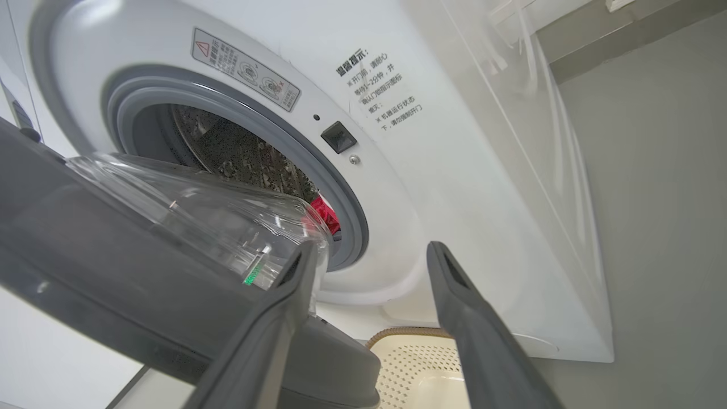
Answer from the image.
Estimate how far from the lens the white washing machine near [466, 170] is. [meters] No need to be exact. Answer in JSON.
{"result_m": 0.18}
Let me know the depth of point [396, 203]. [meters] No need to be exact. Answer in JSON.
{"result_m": 0.26}
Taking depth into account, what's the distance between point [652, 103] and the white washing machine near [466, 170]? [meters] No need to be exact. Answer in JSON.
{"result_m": 0.72}
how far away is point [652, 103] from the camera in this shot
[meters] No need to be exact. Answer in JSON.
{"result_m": 0.57}
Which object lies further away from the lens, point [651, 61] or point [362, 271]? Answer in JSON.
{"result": "point [651, 61]"}
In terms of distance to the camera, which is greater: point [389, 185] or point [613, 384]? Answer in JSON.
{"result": "point [613, 384]"}
